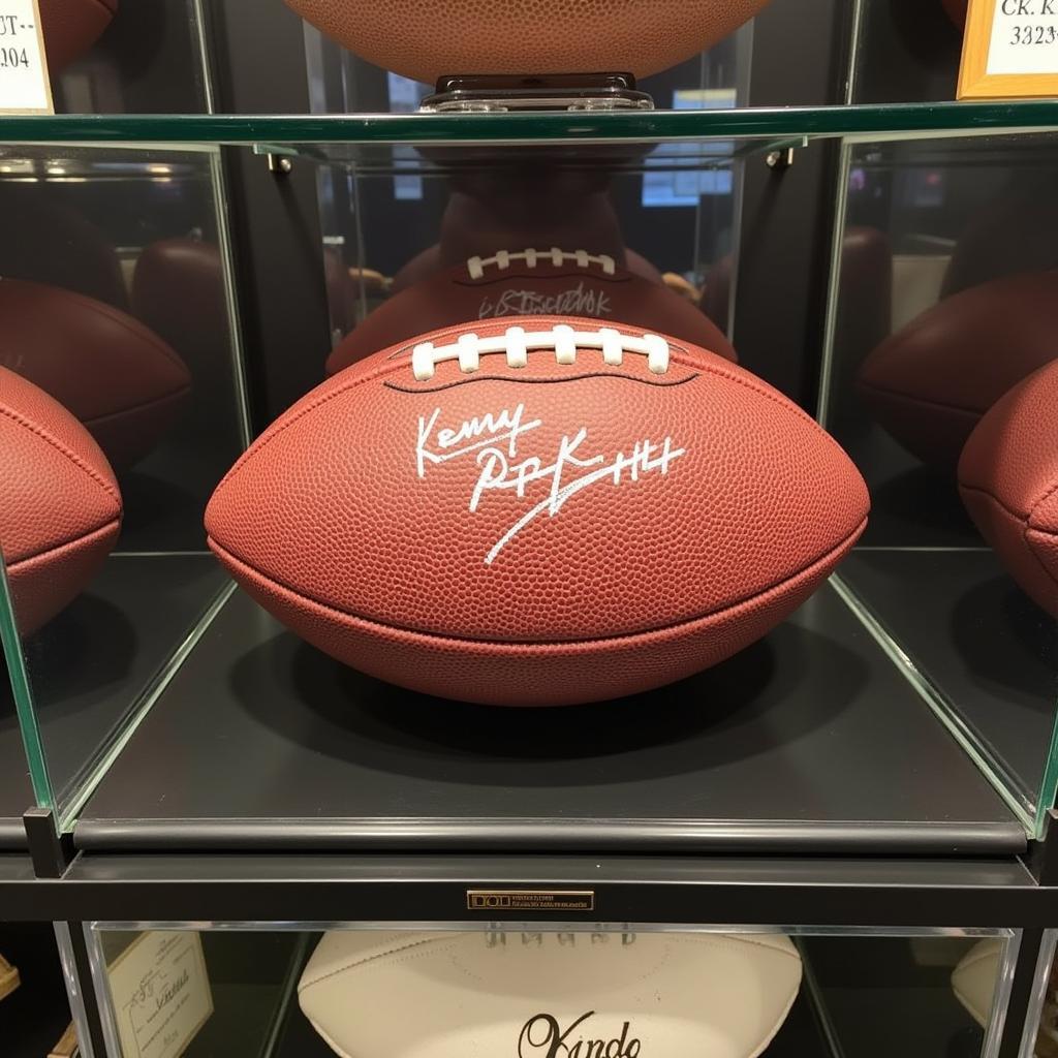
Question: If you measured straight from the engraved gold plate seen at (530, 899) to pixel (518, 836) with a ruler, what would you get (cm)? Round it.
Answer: approximately 3 cm

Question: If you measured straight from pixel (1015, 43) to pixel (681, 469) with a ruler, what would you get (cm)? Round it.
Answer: approximately 23 cm

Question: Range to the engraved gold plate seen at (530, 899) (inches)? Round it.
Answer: approximately 25 in

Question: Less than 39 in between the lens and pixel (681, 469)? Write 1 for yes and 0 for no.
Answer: 1

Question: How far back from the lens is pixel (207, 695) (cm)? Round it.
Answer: approximately 76 cm

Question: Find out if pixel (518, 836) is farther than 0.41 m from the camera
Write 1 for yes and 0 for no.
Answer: 1

